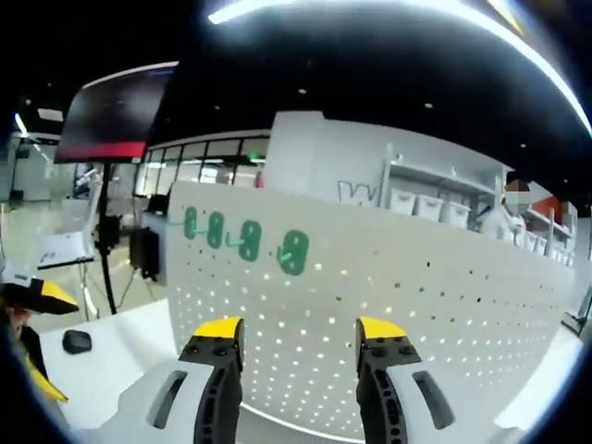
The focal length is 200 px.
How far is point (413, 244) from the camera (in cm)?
15.3
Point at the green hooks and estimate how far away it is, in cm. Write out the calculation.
Position in the image: (294, 252)
Edge pixels: (288, 273), (296, 230)
Size in pixels = √((296 - 288)² + (273 - 230)²) = 44 px
Physical size ≈ 4.5 cm
Distance from the camera = focal length × physical size / size in pixels = 200 × 4.5 / 44 = 20.5 cm
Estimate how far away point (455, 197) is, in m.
2.039
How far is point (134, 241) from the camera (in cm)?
182.5
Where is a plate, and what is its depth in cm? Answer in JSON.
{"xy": [444, 305], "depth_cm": 14.2}
